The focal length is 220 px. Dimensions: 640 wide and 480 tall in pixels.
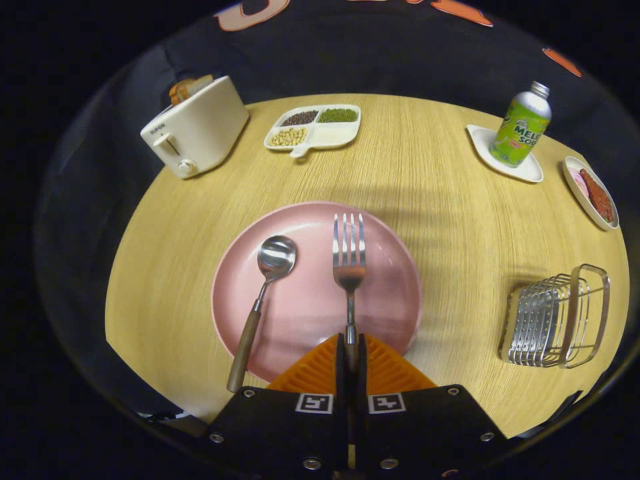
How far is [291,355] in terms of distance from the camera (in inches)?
7.19

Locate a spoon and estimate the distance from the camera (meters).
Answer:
[261,293], 0.196 meters

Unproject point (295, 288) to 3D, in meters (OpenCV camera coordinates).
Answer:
(-0.025, 0.055, 0.213)

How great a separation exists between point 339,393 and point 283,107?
22.17 inches

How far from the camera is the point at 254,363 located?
6.79 inches

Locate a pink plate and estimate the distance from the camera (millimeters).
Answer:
(387, 313), 180 millimeters

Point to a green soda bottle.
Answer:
[522,127]

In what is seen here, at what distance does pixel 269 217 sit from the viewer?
0.227 m

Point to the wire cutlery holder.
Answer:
(553, 319)

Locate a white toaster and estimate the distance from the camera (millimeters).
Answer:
[197, 127], 251 millimeters

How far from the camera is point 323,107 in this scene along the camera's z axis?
1.149ft

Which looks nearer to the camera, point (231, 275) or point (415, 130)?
point (231, 275)

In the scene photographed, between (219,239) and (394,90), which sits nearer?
(219,239)

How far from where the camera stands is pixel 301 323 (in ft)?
0.647

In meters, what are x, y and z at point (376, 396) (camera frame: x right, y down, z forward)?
(0.019, 0.069, 0.061)

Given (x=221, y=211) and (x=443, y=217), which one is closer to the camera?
(x=443, y=217)

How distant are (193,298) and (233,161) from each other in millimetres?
261

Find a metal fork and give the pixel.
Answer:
(348, 256)

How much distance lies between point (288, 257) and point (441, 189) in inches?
8.12

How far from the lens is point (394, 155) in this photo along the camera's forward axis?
278 millimetres

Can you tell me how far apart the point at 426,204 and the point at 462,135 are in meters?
0.211

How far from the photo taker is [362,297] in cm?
19.3

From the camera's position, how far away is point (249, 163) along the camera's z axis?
1.074ft
